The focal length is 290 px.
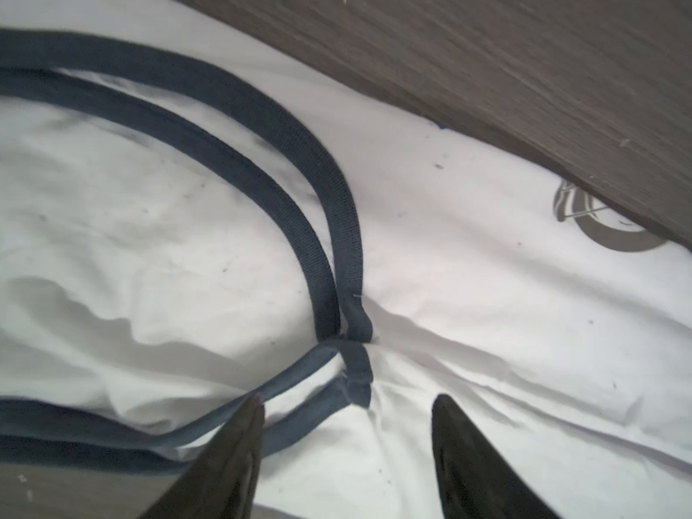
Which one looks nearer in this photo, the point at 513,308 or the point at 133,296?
the point at 133,296

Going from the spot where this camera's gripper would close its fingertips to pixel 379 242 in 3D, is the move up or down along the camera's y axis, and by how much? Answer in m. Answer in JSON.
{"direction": "up", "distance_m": 0.058}

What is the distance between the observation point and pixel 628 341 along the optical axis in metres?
0.20

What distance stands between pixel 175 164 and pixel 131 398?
0.12 metres

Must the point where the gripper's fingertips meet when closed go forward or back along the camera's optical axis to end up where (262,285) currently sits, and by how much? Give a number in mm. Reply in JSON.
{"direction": "forward", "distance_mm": 68}

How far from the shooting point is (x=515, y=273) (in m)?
0.18

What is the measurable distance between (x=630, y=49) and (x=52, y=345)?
1.200 feet

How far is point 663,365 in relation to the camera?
0.691 feet

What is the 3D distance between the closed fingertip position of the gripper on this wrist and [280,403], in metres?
0.10

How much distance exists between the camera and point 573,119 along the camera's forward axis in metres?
0.17

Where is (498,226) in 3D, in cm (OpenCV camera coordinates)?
(9.2, -1.9, 17.7)

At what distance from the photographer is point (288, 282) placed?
166 mm

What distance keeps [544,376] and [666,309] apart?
9.7 centimetres

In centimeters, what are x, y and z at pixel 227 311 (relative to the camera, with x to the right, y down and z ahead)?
(-6.7, 2.7, 16.3)

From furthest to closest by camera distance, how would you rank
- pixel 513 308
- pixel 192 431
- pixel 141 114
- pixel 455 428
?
pixel 513 308 → pixel 192 431 → pixel 141 114 → pixel 455 428

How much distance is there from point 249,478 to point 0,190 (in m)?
0.18

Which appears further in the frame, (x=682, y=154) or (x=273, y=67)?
(x=682, y=154)

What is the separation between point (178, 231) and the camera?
15.3 centimetres

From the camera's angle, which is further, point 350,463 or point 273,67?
point 350,463

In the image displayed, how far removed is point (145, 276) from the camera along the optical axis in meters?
0.15

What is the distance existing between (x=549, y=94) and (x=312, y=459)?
25.3 centimetres

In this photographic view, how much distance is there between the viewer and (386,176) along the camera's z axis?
0.538 feet

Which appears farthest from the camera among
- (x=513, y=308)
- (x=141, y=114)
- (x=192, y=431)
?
(x=513, y=308)

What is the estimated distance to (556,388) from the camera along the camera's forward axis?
0.20 metres

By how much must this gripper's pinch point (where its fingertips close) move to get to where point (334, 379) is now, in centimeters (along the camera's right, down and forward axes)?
(-0.5, 1.9, 8.2)

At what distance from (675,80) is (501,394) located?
0.21 meters

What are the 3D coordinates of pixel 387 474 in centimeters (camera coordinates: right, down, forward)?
(2.8, 13.3, 19.7)
